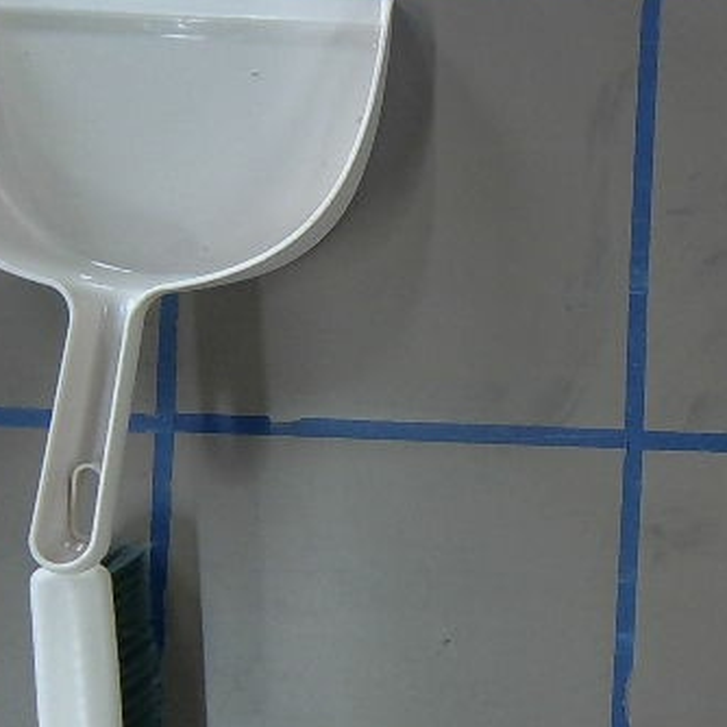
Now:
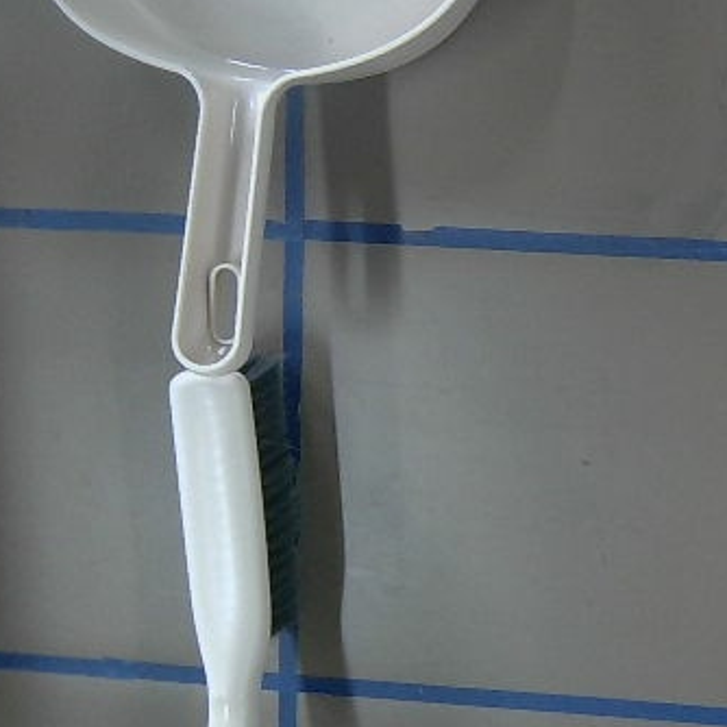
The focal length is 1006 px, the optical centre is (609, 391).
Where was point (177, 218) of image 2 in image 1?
[46, 415]
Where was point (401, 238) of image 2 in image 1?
[269, 429]
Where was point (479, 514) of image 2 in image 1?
[343, 696]
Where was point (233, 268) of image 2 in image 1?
[95, 468]
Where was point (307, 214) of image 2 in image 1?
[178, 407]
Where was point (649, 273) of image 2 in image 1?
[505, 458]
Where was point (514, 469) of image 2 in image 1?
[377, 650]
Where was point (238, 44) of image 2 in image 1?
[115, 251]
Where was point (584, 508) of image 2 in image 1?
[446, 687]
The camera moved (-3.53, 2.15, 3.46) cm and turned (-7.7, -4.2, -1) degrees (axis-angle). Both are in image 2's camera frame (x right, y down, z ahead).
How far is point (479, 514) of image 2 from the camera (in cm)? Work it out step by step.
Same point in image 1: (343, 696)
Lens distortion: small
With the camera's turn undone = (343, 696) rotated by (7.7, 4.2, 1) degrees = (423, 546)
Disparity in x = 423 − 479 = -56 px
Pixels from centre = 423 − 609 = -186 px
Depth = (focal length × move right − pixels from centre × move ahead) / disparity = (1006 × (-3.53) − (-186) × 3.46) / (-56) = (-3551.18 − (-643.56)) / (-56) = -2907.62 / (-56) = 51.9 cm
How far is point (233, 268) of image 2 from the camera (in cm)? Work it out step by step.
Same point in image 1: (95, 468)
Lens distortion: small
With the camera's turn undone = (95, 468) rotated by (7.7, 4.2, 1) degrees = (185, 324)
Disparity in y = 324 − 268 = 56 px
Pixels from centre = 324 − 391 = -67 px
Depth = (focal length × move down − pixels from centre × move ahead) / disparity = (1006 × 2.15 − (-67) × 3.46) / 56 = (2162.9 − (-231.82)) / 56 = 2394.72 / 56 = 42.8 cm
